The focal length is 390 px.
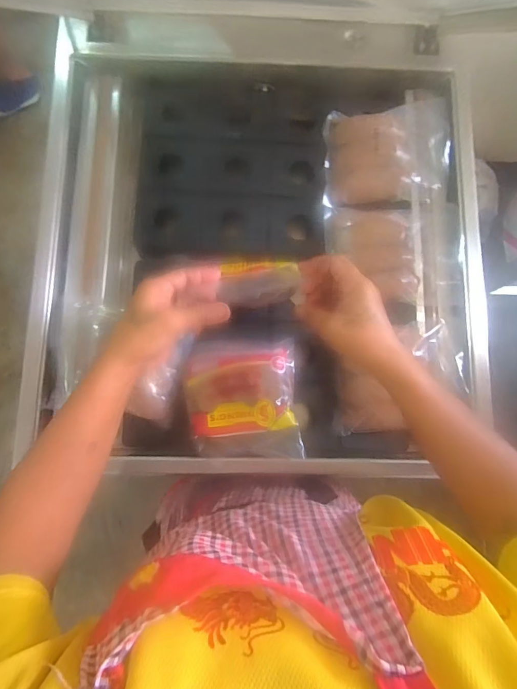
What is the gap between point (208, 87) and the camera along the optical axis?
0.580 meters

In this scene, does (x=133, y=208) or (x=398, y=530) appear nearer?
(x=398, y=530)

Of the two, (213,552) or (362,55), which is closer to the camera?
(213,552)

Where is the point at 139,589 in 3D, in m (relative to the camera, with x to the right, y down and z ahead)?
(-0.071, 0.147, 0.235)

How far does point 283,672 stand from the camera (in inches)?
7.43

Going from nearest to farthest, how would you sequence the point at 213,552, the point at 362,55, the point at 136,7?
the point at 213,552
the point at 136,7
the point at 362,55

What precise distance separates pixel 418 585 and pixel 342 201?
0.458 m

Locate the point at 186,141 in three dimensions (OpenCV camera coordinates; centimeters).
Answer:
(-10.3, -29.1, 56.1)

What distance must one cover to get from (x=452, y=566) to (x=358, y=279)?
23.1 centimetres

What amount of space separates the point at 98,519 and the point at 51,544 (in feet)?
3.400

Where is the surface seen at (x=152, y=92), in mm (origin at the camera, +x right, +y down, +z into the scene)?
(-156, -372, 579)

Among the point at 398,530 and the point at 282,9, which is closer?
the point at 398,530

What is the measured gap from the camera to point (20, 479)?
12.27 inches

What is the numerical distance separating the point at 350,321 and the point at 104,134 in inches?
17.51

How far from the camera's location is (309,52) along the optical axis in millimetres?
568

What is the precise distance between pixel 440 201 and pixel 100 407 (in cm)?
49.9

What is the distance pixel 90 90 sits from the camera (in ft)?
1.811

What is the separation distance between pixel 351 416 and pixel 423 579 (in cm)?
26.1

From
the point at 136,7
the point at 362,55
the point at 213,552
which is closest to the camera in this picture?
the point at 213,552

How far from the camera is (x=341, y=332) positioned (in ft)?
1.199

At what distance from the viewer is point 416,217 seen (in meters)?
0.538

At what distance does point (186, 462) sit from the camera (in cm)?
45.8

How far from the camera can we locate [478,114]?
1.334 m
